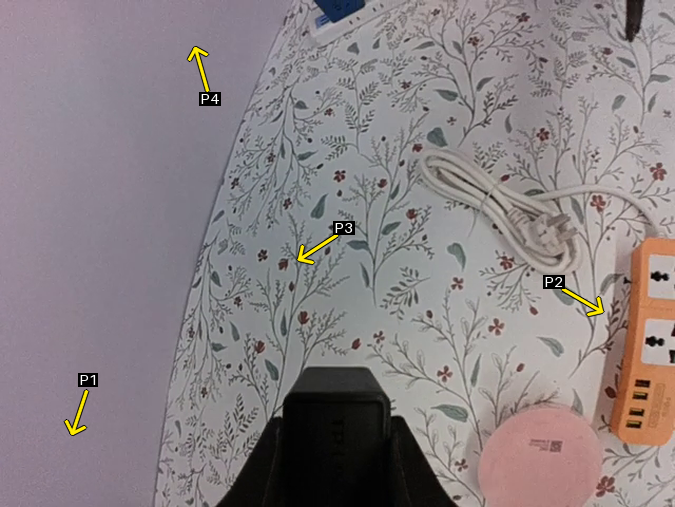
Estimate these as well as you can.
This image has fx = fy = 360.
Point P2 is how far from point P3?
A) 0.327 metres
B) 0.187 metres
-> A
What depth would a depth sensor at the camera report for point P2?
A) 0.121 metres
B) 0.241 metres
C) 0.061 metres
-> B
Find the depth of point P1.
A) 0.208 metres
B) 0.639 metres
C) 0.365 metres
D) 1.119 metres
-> C
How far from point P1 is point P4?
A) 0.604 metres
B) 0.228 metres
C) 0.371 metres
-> A
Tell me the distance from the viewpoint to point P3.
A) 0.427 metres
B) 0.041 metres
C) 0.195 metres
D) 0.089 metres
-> A
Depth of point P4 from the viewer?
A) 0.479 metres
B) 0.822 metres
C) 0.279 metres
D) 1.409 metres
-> A
